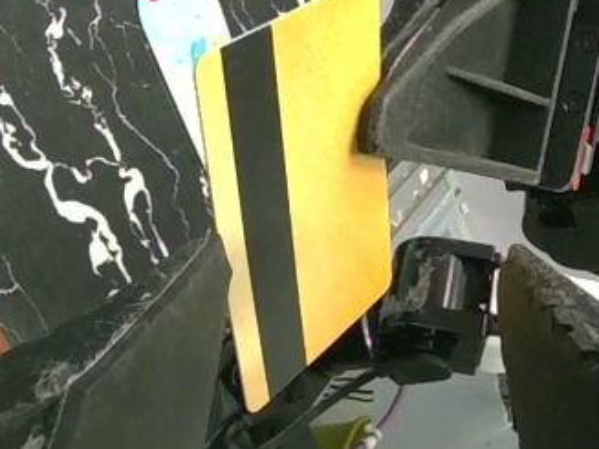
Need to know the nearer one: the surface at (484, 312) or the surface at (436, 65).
surface at (436, 65)
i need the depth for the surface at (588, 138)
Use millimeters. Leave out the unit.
234
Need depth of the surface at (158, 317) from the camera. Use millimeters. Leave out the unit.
108
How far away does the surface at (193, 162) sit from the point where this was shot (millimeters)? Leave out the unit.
529
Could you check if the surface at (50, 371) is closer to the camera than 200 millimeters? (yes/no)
Yes.
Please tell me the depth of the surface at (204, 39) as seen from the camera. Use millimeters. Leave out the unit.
551
